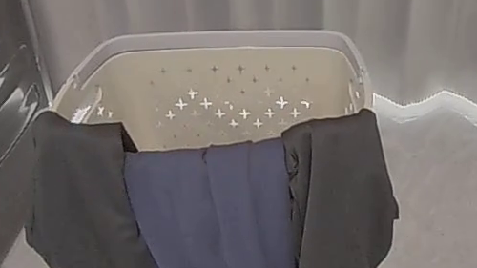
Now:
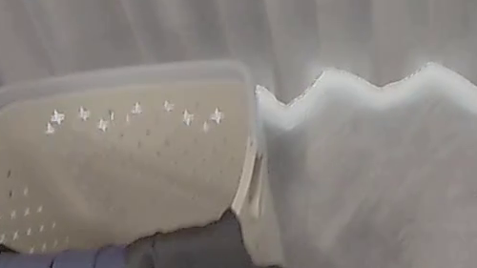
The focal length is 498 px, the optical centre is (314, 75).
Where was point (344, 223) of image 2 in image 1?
hidden
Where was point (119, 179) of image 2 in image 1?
[199, 140]
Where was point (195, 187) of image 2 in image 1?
hidden
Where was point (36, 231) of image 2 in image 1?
hidden
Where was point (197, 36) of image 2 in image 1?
hidden
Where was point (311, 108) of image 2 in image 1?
hidden
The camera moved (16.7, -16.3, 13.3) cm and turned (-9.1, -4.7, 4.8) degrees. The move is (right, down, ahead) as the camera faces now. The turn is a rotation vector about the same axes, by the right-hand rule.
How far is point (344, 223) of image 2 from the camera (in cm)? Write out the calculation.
Match in image 1: hidden, so can't triangulate
Depth ≈ 79.0 cm
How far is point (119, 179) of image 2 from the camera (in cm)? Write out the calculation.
Match in image 1: (199, 140)
Lens distortion: too large to triangulate
Depth ≈ 69.5 cm
